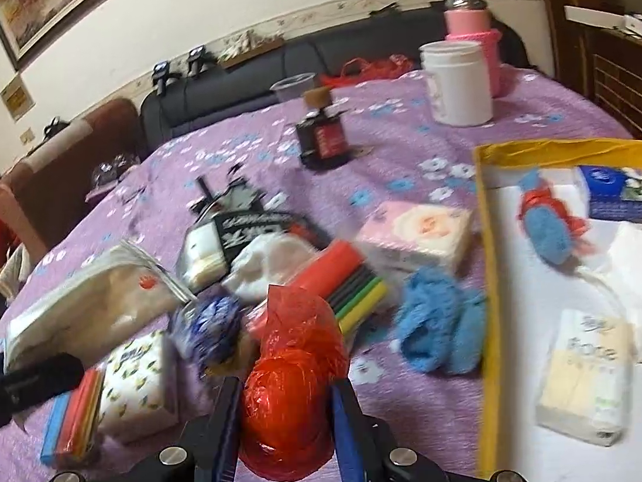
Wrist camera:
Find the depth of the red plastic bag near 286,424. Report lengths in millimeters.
The red plastic bag near 286,424 sits about 99 mm away.

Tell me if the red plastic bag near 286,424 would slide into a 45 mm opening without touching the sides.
yep

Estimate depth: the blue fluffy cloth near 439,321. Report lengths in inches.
I'd estimate 6.6 in.

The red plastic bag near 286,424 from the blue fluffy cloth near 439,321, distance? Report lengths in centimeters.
approx 10.6 cm

